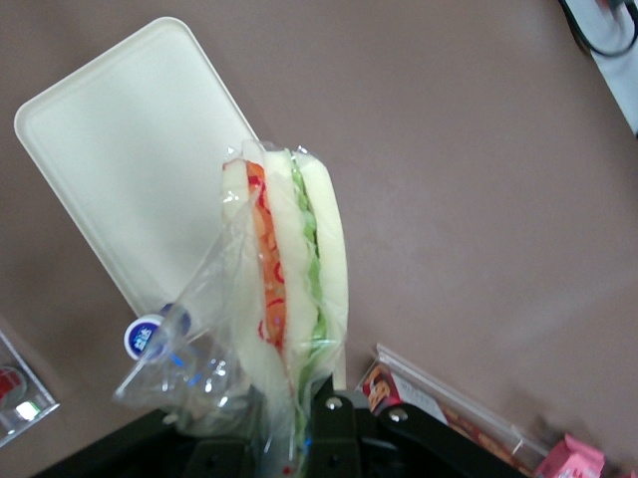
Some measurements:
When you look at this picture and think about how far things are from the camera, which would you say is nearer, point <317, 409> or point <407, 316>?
Point <317, 409>.

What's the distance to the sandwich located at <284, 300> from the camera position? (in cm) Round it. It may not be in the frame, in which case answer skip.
14 cm.

